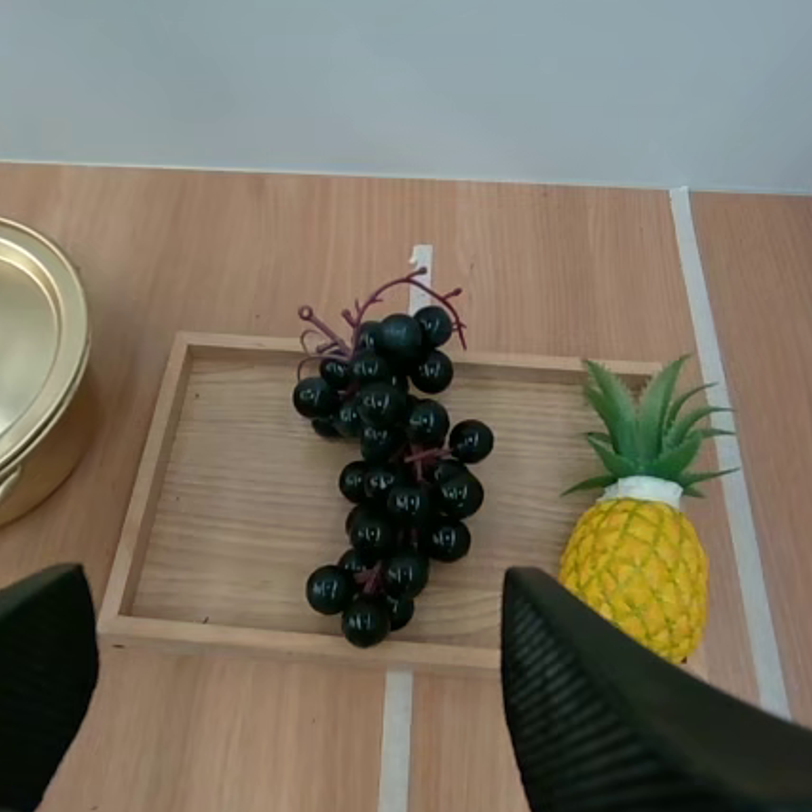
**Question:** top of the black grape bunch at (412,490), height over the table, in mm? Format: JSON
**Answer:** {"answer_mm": 71}

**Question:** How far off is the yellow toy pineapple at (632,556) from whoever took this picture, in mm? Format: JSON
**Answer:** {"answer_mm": 288}

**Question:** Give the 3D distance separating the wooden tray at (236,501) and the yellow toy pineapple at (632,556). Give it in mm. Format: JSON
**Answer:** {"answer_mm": 187}

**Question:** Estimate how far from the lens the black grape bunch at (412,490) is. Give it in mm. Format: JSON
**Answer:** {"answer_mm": 318}

